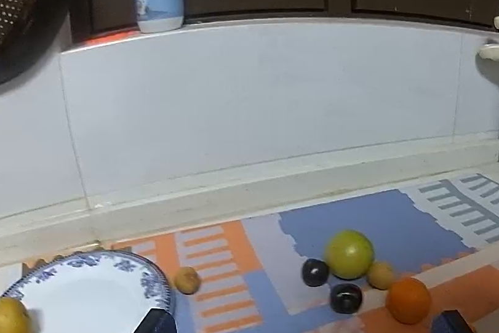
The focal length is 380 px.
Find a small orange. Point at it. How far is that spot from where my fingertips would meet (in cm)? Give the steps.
Where the fingertips would meet: at (302, 311), depth: about 13.1 cm
Small orange: at (408, 299), depth: about 30.9 cm
Forward = object depth - fingertip depth = 30.9 - 13.1 = 17.8 cm
Right of the fingertips: about 9.0 cm
Down from the fingertips: about 3.9 cm
Straight-line distance = sqrt(forward^2 + right^2 + down^2) = sqrt(17.8^2 + 9.0^2 + 3.9^2) = 20.3 cm
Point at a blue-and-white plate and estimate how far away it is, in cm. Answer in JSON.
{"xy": [87, 301], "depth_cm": 34.4}
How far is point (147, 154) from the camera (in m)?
0.440
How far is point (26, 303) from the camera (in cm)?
32.7
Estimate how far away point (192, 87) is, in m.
0.426
